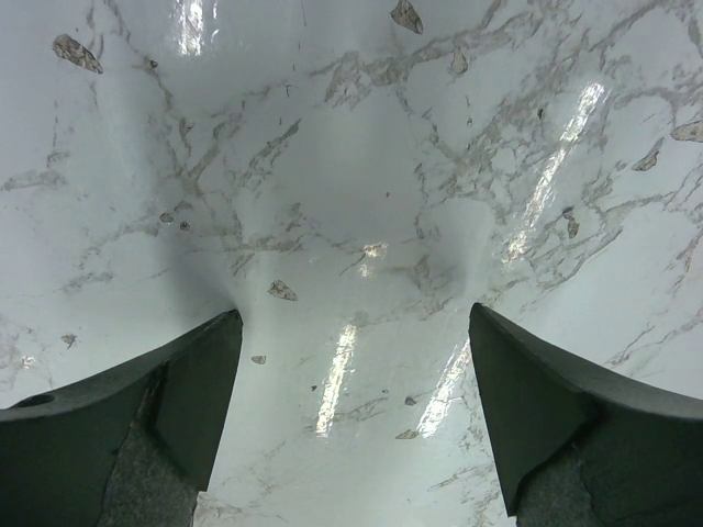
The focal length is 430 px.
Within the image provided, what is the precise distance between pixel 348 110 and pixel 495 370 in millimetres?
82

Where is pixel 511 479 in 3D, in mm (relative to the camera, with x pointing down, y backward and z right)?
(54, -108, 39)

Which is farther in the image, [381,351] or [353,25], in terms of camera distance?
[381,351]

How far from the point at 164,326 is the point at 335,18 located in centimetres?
11.2

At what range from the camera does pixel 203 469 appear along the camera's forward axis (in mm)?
113

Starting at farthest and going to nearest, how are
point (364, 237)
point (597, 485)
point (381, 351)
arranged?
point (381, 351)
point (364, 237)
point (597, 485)

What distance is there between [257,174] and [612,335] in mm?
162

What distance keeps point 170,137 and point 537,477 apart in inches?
4.80

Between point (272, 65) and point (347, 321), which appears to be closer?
point (272, 65)

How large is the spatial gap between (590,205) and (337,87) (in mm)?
94

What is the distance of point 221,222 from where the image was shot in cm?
13.0

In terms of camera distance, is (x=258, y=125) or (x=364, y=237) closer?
(x=258, y=125)

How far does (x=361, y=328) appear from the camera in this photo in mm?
163

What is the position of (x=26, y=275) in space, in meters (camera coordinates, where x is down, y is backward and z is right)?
(0.003, -0.131, -0.102)

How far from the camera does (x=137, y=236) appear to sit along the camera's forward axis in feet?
0.42

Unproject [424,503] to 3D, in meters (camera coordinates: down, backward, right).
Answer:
(0.137, -0.245, 0.038)

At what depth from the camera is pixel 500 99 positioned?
0.12 m

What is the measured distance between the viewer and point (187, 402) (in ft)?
0.34

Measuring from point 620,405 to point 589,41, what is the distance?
98 mm

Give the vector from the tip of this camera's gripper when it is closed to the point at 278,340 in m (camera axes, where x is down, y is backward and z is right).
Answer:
(0.009, -0.011, -0.028)

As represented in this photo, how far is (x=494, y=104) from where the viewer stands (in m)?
0.12

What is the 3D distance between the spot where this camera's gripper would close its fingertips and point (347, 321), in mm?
11

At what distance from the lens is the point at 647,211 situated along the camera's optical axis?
5.90 inches

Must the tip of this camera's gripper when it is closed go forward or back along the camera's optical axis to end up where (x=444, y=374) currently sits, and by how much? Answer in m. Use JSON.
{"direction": "forward", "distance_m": 0.034}

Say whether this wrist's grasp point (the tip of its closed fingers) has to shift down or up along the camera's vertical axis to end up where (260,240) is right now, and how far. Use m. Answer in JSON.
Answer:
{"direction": "up", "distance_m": 0.026}

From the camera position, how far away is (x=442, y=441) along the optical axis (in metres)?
0.21

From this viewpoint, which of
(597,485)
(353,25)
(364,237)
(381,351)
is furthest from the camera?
(381,351)
